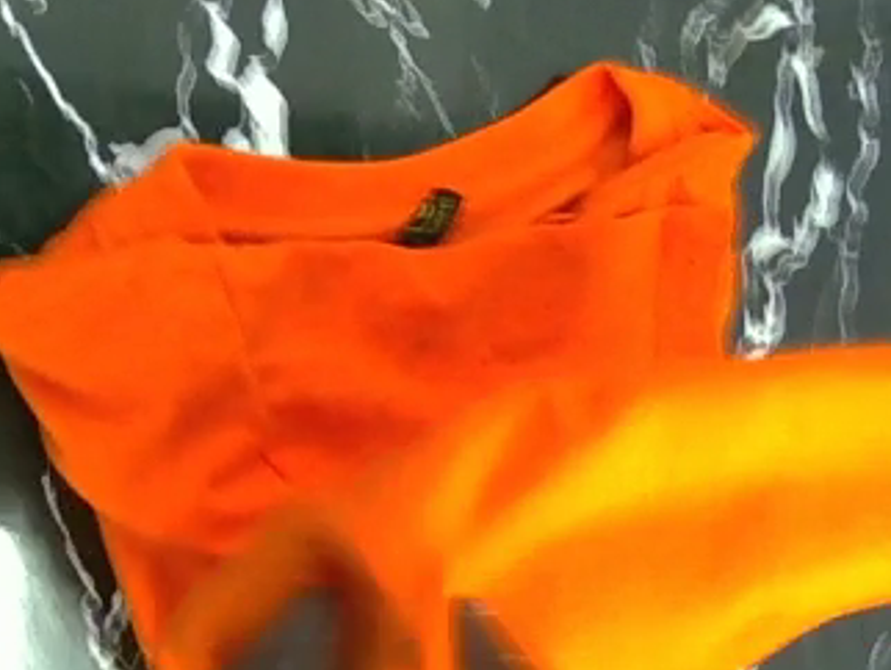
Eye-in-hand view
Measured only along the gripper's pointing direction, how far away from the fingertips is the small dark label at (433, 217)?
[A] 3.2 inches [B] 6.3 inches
[B] 6.3 inches
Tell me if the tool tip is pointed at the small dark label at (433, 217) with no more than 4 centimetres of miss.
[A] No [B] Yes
[A] No
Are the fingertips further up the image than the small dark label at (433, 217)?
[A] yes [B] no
[B] no
